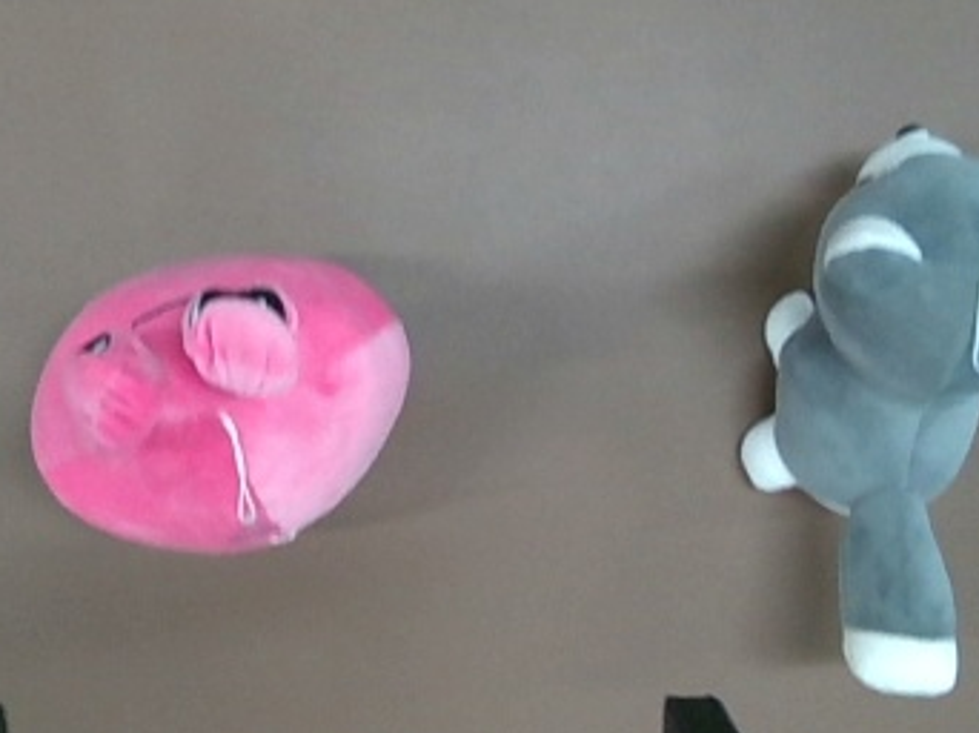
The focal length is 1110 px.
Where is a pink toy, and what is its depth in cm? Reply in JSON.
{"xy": [221, 396], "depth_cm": 48.1}
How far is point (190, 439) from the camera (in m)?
0.489
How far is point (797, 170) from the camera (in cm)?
63.3
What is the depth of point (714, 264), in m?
0.636
